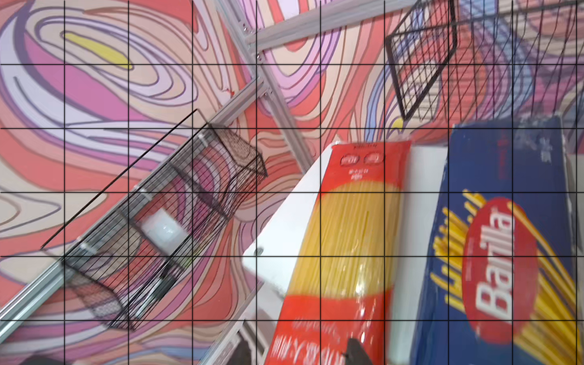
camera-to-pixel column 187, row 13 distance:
56.4 cm.
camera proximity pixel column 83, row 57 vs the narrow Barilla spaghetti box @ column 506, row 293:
The narrow Barilla spaghetti box @ column 506, row 293.
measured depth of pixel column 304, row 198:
32.1 cm.
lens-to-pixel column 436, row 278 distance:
15.8 cm.
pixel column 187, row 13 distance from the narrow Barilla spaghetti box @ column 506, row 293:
65.3 cm.
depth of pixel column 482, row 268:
14.4 cm.
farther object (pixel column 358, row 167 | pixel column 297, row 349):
Pixel column 358, row 167.
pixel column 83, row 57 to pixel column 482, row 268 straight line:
60.5 cm.
